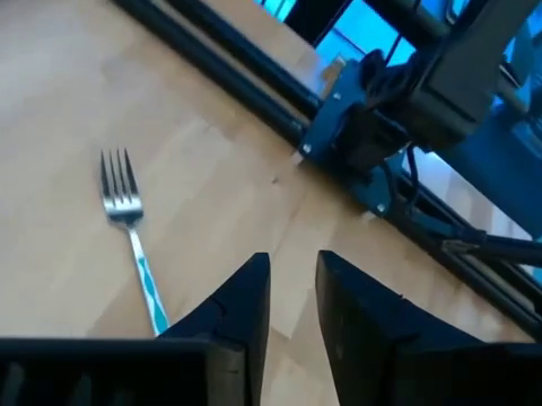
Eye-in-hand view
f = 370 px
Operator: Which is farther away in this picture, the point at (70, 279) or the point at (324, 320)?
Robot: The point at (70, 279)
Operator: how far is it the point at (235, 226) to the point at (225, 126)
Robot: 0.110 m
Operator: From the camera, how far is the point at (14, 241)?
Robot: 0.242 m
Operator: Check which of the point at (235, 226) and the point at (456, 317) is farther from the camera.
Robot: The point at (456, 317)
